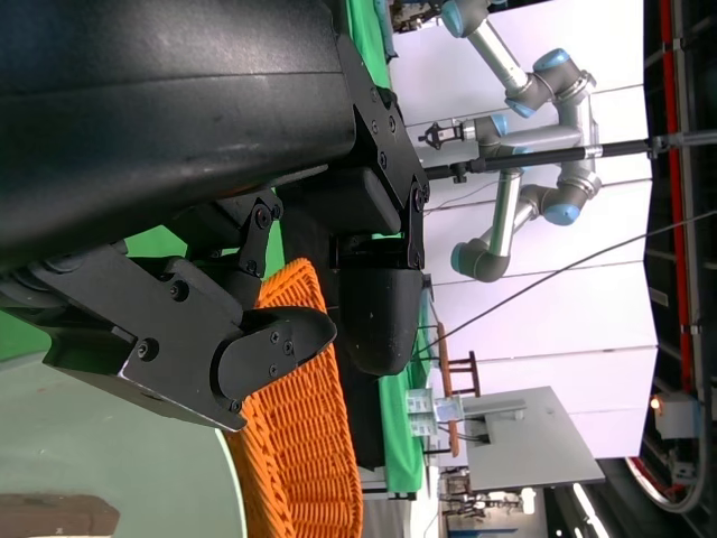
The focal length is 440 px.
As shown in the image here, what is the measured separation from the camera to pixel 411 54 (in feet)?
5.787

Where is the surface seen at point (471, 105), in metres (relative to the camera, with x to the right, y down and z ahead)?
(0.433, -0.676, 1.796)

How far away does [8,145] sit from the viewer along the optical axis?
0.166 ft

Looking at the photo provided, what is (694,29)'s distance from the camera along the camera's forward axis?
3200 millimetres

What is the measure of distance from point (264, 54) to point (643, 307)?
2.197m

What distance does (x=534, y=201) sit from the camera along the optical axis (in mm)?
1631

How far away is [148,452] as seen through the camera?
20.3 cm

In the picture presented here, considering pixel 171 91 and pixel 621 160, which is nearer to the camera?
pixel 171 91

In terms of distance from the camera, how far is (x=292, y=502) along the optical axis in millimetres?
439

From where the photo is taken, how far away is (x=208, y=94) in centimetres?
6.8

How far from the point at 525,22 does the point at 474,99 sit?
327 mm

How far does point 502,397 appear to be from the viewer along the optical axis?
5.116 feet

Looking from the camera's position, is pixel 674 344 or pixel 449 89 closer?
pixel 449 89

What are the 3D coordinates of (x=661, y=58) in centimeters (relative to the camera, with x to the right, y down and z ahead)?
(256.1, -183.1, 373.9)

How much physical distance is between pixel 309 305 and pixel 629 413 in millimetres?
2156

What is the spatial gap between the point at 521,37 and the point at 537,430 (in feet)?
4.740

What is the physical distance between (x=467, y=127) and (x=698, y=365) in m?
3.733

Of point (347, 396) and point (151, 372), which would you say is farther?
point (347, 396)

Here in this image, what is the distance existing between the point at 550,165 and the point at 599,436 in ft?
4.500

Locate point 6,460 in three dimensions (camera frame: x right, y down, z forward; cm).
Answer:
(-14.5, 7.7, 17.4)

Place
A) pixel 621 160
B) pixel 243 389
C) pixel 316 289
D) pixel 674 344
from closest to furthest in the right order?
pixel 243 389
pixel 316 289
pixel 621 160
pixel 674 344

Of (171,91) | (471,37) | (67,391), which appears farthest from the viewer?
(471,37)

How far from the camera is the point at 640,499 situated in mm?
4888
